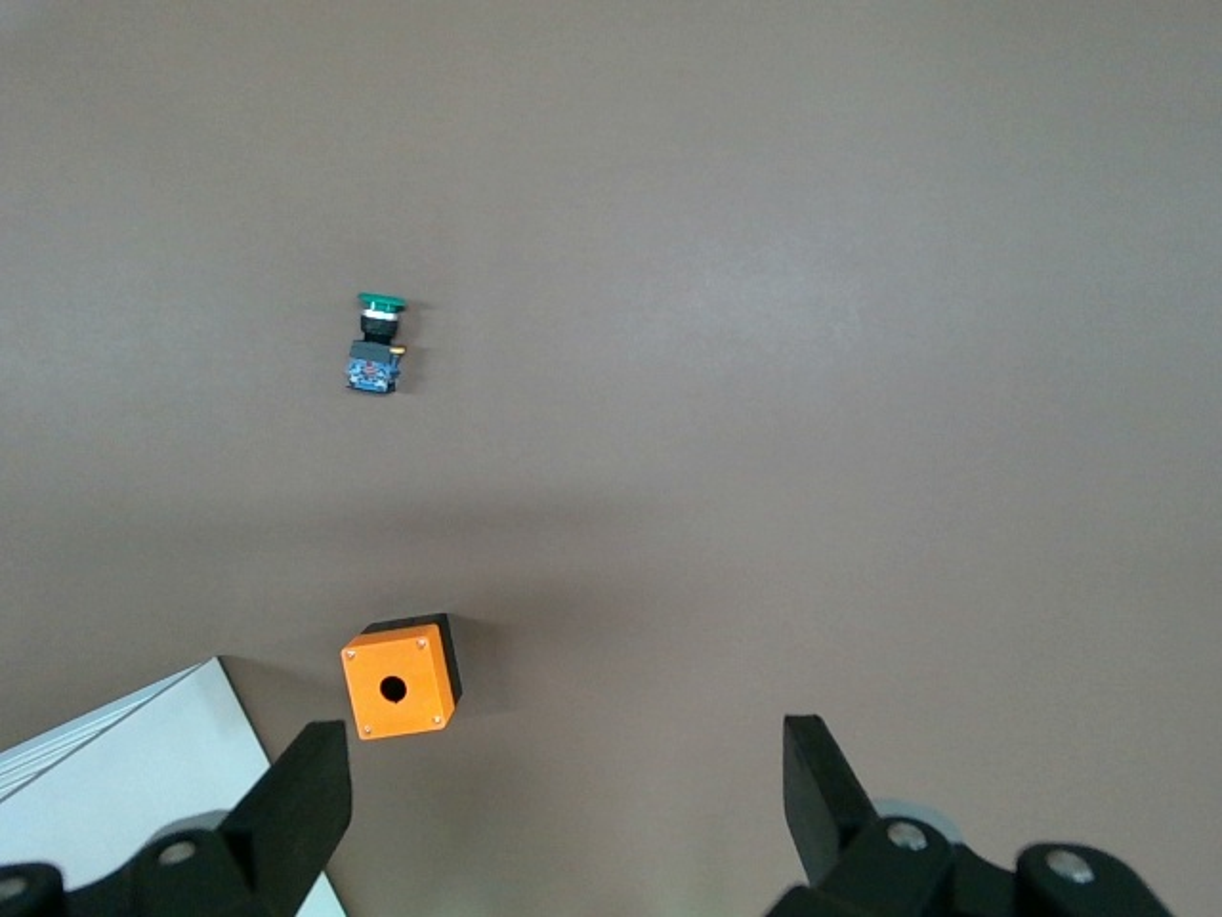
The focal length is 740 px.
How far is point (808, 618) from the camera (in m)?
0.636
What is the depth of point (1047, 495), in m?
0.619
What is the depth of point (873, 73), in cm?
58.5
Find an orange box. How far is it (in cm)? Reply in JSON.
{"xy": [401, 667], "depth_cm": 58.6}
